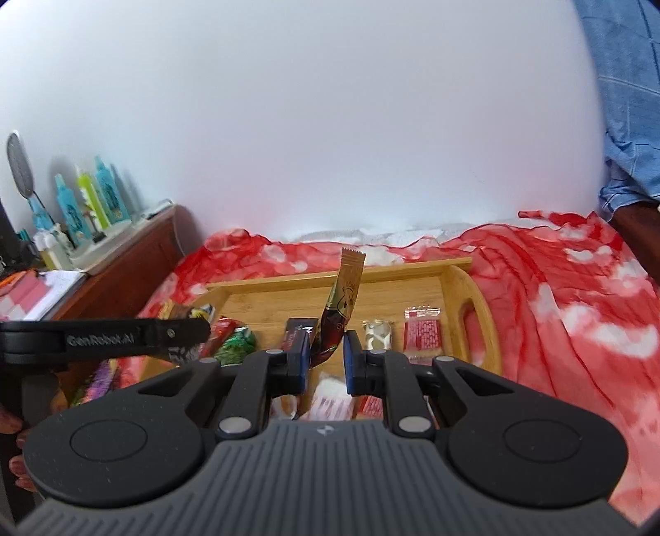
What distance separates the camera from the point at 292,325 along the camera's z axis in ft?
1.11

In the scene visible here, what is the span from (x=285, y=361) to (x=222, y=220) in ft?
2.21

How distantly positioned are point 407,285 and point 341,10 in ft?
1.58

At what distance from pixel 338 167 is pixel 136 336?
0.52 m

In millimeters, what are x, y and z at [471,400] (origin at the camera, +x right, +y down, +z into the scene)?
(34, 33, 62)

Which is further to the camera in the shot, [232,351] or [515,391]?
[232,351]

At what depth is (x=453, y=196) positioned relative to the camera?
553 mm

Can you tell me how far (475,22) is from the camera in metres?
0.36

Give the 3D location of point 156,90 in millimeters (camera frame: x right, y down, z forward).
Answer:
(-397, -404, 557)

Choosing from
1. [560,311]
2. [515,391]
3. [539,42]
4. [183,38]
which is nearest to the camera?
[515,391]

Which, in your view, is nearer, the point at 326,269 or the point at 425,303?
the point at 425,303

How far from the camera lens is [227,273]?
20.97 inches

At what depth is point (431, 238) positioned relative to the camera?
17.11 inches

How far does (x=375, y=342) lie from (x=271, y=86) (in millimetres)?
501

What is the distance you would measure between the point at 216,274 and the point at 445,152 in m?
0.48

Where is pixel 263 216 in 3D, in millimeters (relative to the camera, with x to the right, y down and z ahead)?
(-141, -104, 681)

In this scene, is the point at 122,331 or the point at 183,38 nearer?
the point at 122,331

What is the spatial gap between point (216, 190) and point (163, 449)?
69.6 centimetres

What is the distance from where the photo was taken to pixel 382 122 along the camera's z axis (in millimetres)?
514

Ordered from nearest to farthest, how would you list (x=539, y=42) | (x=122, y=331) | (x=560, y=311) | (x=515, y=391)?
(x=515, y=391)
(x=122, y=331)
(x=560, y=311)
(x=539, y=42)

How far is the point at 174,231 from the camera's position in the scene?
2.451 ft

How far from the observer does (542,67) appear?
0.36m

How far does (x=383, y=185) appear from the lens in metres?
0.58
